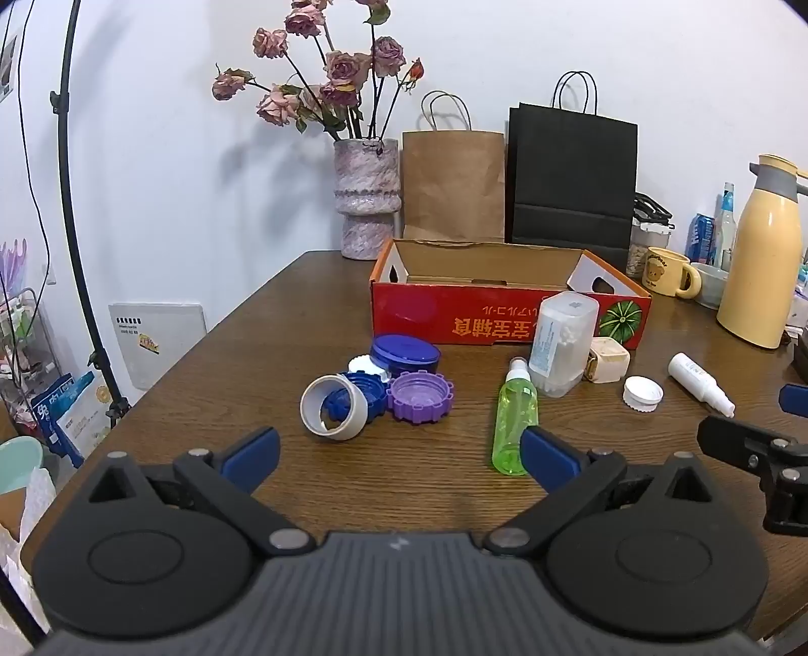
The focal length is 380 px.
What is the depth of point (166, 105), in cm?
69.8
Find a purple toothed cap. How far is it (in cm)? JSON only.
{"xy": [420, 396], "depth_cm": 29.9}
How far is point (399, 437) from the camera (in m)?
0.279
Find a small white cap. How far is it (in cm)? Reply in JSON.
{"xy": [365, 364], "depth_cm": 34.2}
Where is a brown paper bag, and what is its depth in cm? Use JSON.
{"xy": [452, 187], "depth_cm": 69.4}
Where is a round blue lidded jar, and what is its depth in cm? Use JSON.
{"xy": [405, 353], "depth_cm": 34.2}
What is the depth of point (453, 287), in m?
0.376
